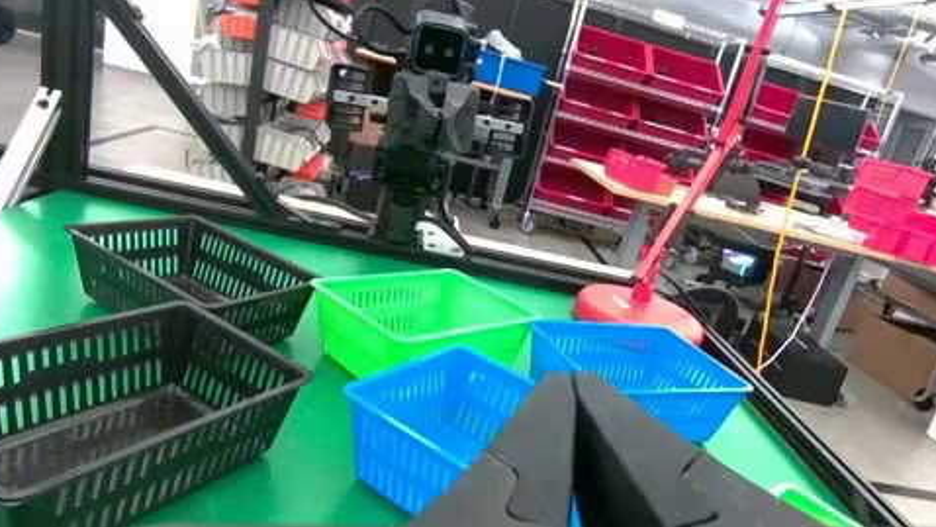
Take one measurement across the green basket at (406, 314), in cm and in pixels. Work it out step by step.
Physical span ~ 16.6 cm
Edge pixels: (322, 327), (533, 313)
Span in the image = sqrt((533 - 322)**2 + (327 - 313)**2) = 211 px
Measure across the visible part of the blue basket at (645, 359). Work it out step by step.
Physical span ~ 16.4 cm
Edge pixels: (532, 326), (733, 405)
Span in the image = sqrt((733 - 532)**2 + (405 - 326)**2) = 216 px
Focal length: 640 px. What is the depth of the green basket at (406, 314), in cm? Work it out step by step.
Depth = focal length * physical span / span in the image = 640 * 16.6 / 211 = 50.4 cm
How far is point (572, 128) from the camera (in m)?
4.347
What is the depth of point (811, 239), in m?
2.605
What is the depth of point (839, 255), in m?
3.162
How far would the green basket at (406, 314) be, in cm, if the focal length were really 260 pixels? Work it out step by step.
Depth = focal length * physical span / span in the image = 260 * 16.6 / 211 = 20.5 cm
